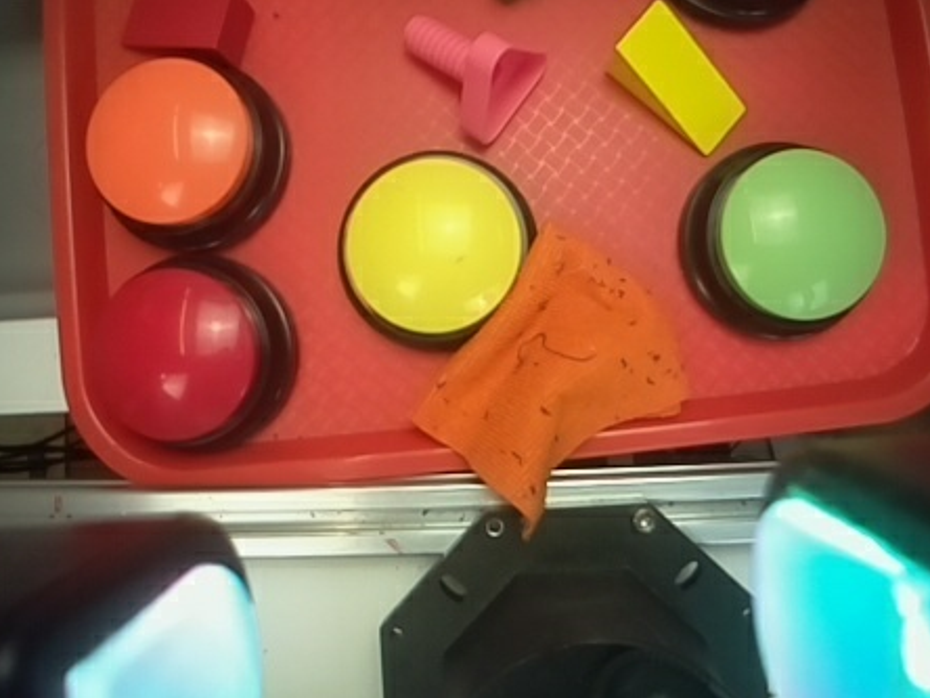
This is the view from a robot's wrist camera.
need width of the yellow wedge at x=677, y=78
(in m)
0.034 m

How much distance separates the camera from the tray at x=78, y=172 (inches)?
11.8 in

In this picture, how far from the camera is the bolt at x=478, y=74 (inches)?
10.7 in

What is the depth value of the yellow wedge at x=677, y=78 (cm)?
29.9 cm

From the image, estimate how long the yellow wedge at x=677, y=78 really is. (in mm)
64 mm

